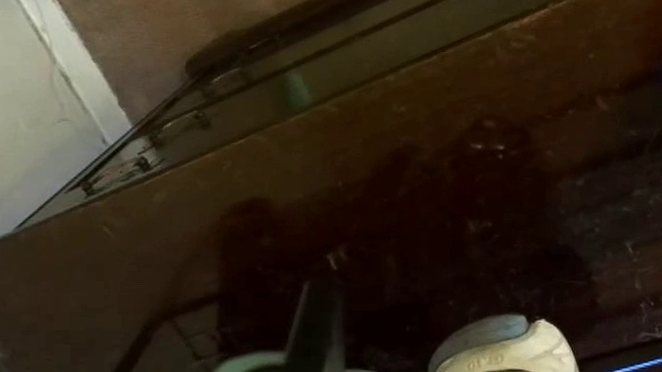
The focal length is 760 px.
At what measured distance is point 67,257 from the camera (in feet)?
2.163

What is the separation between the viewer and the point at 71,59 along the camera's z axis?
141.3 cm

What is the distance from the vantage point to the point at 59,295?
26.77 inches

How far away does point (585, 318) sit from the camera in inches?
23.58

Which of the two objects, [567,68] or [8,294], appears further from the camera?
[8,294]

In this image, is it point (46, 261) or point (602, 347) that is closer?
point (602, 347)

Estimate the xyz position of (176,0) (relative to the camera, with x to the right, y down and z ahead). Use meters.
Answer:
(-0.264, -0.322, 1.366)

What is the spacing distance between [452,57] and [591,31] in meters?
0.095

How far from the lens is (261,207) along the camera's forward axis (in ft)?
1.990

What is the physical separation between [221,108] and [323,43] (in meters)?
0.160

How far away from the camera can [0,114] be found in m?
1.229

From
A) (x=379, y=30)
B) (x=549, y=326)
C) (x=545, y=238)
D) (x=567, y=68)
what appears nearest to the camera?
(x=549, y=326)

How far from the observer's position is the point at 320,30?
1027 mm

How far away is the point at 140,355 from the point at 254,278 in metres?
0.145

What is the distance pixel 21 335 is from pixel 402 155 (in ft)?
1.283

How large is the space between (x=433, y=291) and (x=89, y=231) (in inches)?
11.21

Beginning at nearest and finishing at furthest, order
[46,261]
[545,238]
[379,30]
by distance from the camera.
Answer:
[545,238] < [46,261] < [379,30]

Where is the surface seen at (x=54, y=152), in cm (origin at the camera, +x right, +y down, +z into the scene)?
(-45.1, -5.4, 130.8)

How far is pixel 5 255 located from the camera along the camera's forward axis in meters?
0.669

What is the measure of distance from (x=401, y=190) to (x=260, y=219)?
11.6 centimetres

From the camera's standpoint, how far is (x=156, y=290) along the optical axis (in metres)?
0.661

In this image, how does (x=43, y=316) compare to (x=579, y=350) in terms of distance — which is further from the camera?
(x=43, y=316)

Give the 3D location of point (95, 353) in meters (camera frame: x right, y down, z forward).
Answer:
(-0.210, 0.152, 0.706)
